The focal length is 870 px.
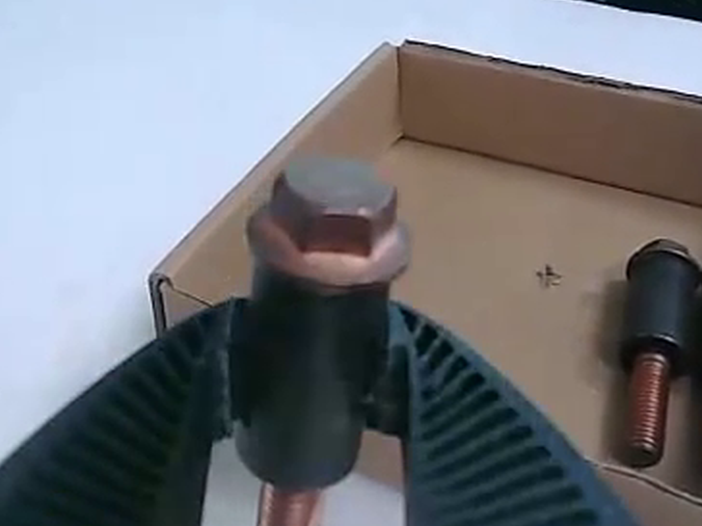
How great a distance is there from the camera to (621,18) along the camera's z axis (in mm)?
412

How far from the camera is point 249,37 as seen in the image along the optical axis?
16.44 inches

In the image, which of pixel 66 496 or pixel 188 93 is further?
pixel 188 93

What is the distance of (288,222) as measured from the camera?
10.5 cm

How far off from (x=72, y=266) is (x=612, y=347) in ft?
0.571

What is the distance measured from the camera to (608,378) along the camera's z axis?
0.800ft

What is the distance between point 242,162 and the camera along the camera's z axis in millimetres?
338

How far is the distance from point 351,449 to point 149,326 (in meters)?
0.154

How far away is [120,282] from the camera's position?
0.286 metres

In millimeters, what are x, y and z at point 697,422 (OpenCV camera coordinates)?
(89, 41, 231)

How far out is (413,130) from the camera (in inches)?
13.27

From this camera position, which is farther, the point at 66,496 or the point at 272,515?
the point at 272,515

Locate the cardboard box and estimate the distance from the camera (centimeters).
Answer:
[594, 124], 30.3 centimeters

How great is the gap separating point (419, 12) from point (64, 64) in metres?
0.175

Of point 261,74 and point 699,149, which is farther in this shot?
point 261,74

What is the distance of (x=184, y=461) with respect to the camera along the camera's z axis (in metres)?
0.098

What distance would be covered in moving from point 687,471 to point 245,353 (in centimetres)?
14.7

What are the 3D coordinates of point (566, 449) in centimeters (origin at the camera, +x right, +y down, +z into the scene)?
(2.4, 2.1, 9.9)
